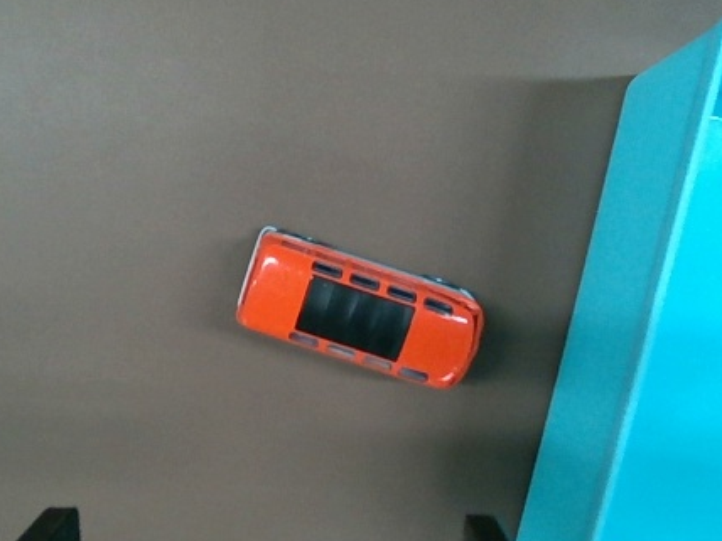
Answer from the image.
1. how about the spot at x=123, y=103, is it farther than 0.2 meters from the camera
Yes
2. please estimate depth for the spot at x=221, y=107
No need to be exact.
About 0.34 meters
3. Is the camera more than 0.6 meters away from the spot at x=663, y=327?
No
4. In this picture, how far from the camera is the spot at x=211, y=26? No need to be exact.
About 0.33 meters
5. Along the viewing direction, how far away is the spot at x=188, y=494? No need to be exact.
About 0.36 meters
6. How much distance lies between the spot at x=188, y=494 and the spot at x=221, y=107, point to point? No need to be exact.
About 0.22 meters
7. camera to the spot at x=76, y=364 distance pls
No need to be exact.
About 0.35 meters
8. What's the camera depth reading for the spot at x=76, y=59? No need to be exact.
About 0.33 meters
